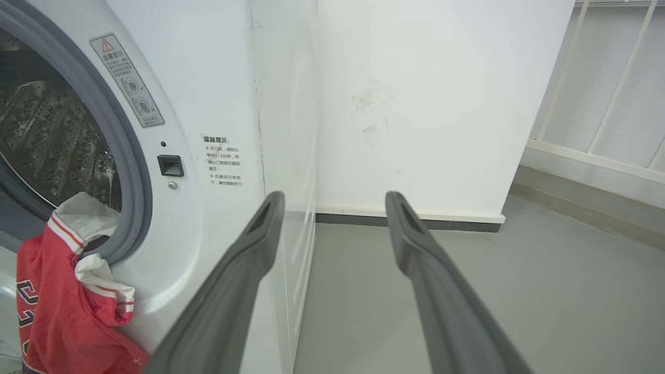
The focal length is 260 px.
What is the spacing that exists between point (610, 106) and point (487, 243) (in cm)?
82.0

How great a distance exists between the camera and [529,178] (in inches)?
48.63

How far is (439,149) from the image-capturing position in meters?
0.849

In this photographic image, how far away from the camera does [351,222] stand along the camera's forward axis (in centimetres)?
100.4

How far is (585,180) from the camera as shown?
1169mm

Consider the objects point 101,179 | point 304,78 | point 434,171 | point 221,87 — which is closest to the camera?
point 221,87

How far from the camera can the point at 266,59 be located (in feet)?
0.733

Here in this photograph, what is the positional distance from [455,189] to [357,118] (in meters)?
0.434

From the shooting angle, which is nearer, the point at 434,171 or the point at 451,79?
the point at 451,79

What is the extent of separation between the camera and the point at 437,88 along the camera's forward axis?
2.516 ft

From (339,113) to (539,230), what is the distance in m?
0.911

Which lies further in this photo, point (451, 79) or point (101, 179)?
point (451, 79)

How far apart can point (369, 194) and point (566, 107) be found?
1022mm

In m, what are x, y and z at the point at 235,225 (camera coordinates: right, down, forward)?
(-0.099, 0.042, 0.263)

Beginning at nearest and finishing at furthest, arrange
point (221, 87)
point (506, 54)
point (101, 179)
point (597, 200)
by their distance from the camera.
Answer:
point (221, 87)
point (101, 179)
point (506, 54)
point (597, 200)

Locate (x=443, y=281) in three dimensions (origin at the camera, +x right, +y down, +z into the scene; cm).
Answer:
(3.1, 2.7, 7.0)

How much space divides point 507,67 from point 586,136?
0.748 meters

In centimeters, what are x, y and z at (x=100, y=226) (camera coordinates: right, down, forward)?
(-34.3, 6.3, 36.8)

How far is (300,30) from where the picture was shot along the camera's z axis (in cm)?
37.5

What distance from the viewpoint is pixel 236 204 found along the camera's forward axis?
251 millimetres

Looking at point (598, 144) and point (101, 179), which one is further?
point (598, 144)

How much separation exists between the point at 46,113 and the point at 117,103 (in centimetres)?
50.9

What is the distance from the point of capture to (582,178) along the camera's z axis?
3.858ft
